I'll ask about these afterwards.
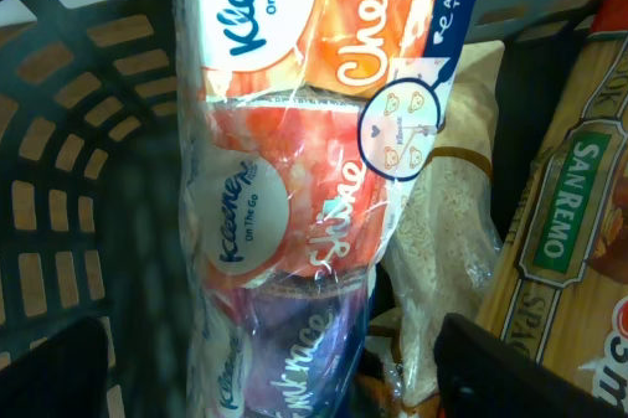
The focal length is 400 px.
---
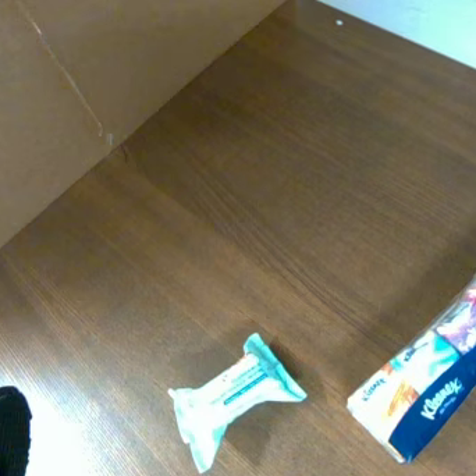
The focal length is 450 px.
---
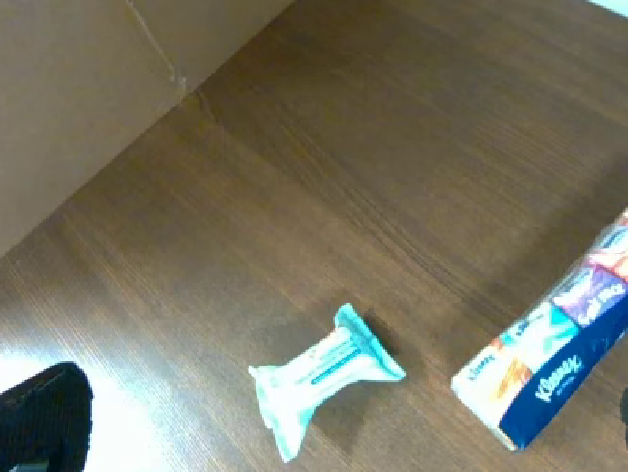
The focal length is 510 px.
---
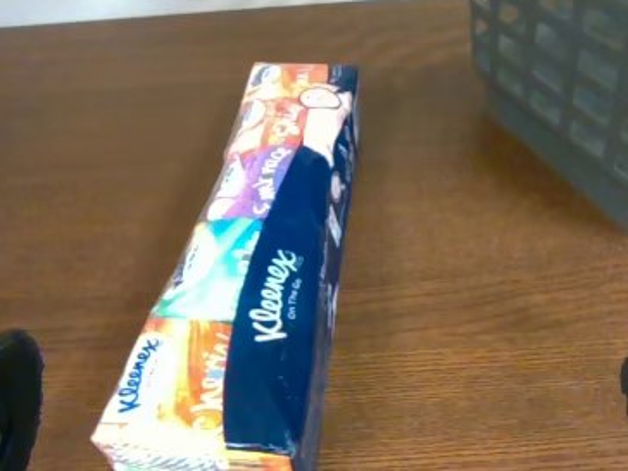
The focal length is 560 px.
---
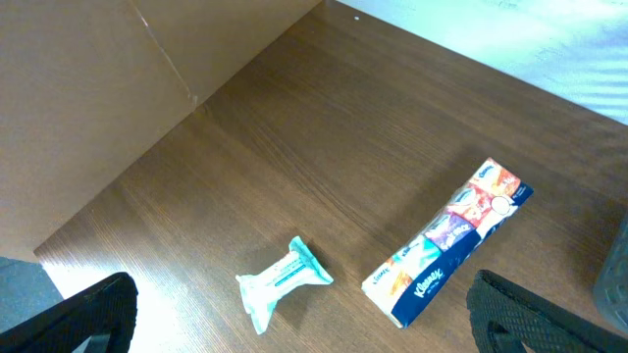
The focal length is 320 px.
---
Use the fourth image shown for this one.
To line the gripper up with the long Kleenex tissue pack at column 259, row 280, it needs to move four centimetres to the left.
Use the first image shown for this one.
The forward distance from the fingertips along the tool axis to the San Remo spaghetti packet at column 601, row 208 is eight centimetres.
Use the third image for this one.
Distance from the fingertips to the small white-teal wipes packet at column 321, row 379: thirty-six centimetres.
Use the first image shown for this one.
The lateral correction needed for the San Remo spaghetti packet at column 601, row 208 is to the right.
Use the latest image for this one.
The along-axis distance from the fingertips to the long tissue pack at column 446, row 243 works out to twenty-six centimetres.
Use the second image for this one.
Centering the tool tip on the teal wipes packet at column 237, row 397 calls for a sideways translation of four centimetres to the left.
